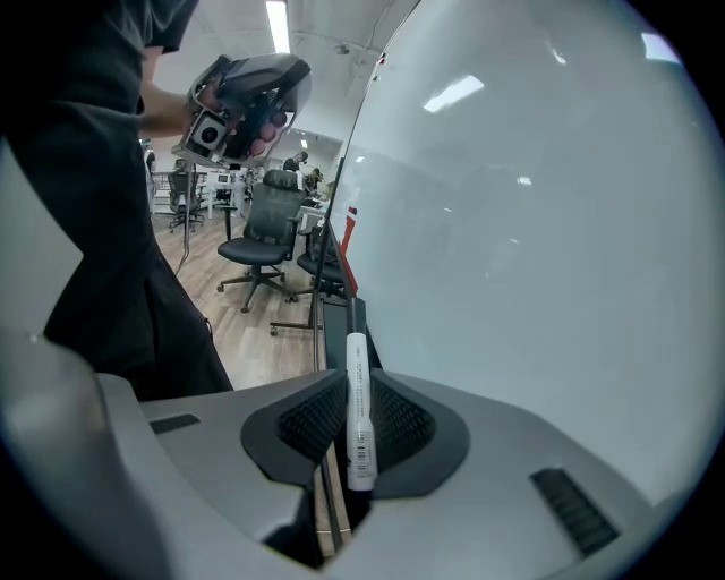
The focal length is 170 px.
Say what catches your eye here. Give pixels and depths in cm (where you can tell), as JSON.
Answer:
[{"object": "white whiteboard marker", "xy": [357, 404], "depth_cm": 9.4}, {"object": "black ledge", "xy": [339, 327]}]

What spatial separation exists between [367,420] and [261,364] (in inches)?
38.66

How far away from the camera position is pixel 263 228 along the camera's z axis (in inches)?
49.88

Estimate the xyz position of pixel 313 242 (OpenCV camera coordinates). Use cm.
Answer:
(-38.0, -34.5, 122.1)

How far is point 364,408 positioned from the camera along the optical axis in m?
0.094

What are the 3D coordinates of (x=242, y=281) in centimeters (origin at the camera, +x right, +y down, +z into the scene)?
(-95.3, -6.1, 118.0)

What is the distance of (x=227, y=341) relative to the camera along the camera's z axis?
0.843 meters

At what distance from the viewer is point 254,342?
0.902 meters

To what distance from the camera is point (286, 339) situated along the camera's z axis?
0.994m

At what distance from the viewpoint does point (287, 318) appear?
3.684 ft

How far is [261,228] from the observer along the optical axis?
1.264 metres

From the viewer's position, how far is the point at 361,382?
10.0cm
